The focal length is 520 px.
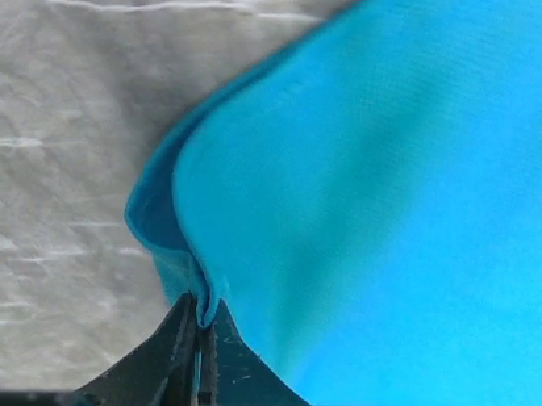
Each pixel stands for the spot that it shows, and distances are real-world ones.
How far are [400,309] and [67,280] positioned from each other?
13.5 centimetres

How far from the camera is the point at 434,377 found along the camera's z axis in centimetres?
26.3

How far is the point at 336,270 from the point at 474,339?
9.8cm

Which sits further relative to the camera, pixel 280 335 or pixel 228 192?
pixel 280 335

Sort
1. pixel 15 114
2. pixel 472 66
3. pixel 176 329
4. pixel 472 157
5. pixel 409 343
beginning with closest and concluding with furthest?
pixel 176 329
pixel 15 114
pixel 472 66
pixel 472 157
pixel 409 343

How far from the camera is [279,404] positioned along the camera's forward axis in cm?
7.7

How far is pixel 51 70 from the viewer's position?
0.419ft

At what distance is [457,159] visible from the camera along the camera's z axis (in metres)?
0.17

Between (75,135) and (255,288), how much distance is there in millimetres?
87

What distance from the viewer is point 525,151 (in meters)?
0.18

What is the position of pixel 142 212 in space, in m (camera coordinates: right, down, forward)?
(-0.040, 0.003, 0.160)

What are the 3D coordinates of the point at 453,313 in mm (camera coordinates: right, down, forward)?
(80, 49, 231)

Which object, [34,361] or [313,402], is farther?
[313,402]

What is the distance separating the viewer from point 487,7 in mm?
143

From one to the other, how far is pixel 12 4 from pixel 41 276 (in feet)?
0.29

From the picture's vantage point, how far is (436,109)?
16.0 centimetres

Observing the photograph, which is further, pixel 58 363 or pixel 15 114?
pixel 58 363

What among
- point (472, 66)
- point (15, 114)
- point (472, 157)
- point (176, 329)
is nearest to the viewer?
point (176, 329)

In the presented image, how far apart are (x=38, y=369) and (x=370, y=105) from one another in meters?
0.16

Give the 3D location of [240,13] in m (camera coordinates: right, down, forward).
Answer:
(-0.008, -0.047, 0.131)

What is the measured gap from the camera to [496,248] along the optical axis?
20.9cm

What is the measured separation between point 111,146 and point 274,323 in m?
0.10

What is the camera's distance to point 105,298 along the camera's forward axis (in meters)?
0.18
